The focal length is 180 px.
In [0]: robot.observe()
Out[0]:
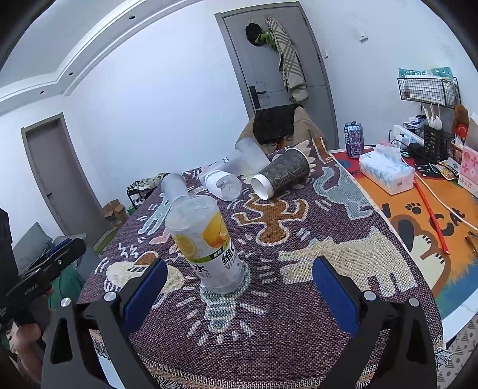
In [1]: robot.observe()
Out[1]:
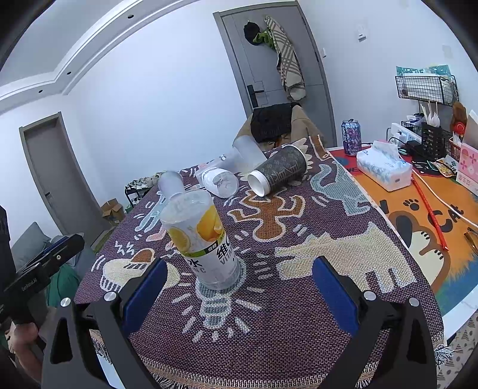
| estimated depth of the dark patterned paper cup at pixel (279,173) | 408 mm |
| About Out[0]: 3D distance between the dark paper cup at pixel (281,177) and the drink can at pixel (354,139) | 311 mm |
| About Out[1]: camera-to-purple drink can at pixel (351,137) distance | 473 mm |
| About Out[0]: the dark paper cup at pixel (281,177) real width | 75 mm |
